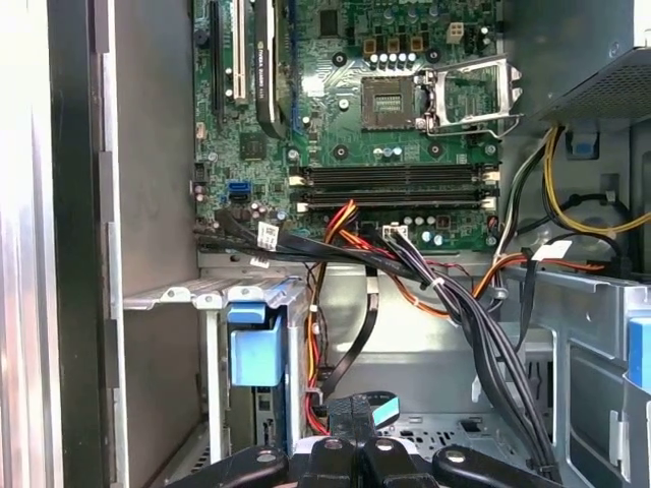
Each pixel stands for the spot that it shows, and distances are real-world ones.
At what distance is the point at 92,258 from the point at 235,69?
0.663 feet

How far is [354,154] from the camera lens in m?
0.324

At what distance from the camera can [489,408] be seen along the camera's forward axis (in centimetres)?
33.9

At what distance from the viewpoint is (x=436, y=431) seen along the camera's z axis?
331mm

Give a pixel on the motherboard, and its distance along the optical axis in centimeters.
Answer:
(406, 103), 31.8 centimeters

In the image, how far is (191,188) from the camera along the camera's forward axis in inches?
12.55

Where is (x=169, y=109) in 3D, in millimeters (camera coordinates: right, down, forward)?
(-111, -100, 290)

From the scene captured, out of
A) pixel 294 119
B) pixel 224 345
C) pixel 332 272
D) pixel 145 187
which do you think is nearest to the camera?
pixel 224 345

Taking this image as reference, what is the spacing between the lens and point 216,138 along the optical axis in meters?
0.330

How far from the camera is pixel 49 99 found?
17.5 cm

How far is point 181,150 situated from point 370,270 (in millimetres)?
170

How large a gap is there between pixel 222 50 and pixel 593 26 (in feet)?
0.835

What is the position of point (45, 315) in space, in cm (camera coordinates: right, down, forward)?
(-25.1, 6.1, 36.1)

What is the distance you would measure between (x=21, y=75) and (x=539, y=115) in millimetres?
426

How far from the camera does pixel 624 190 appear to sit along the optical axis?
1.050 ft

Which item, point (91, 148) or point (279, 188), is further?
point (279, 188)

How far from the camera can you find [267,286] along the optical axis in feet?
0.798

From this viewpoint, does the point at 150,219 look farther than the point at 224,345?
Yes
